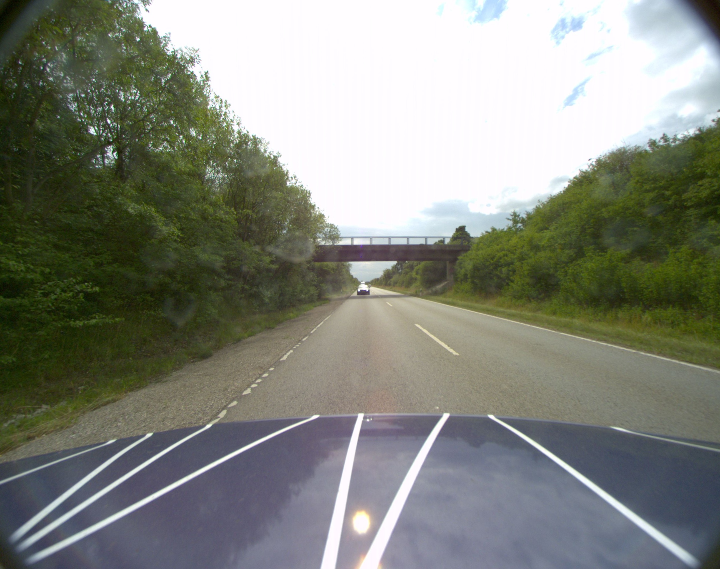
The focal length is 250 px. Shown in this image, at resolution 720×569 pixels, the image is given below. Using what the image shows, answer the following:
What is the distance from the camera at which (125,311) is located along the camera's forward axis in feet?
24.2

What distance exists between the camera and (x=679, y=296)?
8.23 metres

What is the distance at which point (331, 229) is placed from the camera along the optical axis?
92.8ft

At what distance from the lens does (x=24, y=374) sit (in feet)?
14.2

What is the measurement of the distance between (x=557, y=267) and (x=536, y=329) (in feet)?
29.1

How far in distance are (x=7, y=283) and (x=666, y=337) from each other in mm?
15134

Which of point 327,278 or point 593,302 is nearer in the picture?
point 593,302

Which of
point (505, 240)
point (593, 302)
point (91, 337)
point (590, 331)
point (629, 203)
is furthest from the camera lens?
point (505, 240)

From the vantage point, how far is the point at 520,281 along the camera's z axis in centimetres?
1596

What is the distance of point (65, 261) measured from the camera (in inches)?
215

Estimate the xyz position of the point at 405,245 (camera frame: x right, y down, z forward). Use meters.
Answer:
(5.77, -5.44, 32.81)

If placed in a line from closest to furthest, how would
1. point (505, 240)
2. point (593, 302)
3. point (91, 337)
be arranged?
point (91, 337) < point (593, 302) < point (505, 240)

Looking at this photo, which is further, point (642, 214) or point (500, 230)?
point (500, 230)

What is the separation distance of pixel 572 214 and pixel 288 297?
1946 centimetres

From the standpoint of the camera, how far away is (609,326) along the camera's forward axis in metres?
9.05

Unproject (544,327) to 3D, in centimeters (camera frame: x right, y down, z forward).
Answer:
(651, 144, 897)

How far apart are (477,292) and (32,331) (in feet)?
77.2

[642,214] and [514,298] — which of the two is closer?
[642,214]

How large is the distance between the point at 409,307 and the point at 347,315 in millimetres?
5212

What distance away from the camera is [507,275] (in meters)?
18.4

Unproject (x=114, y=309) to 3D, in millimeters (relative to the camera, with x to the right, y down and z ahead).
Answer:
(-6257, 560, 6406)

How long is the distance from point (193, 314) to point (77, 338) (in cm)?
404

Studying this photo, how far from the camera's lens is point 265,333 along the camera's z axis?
10758 mm
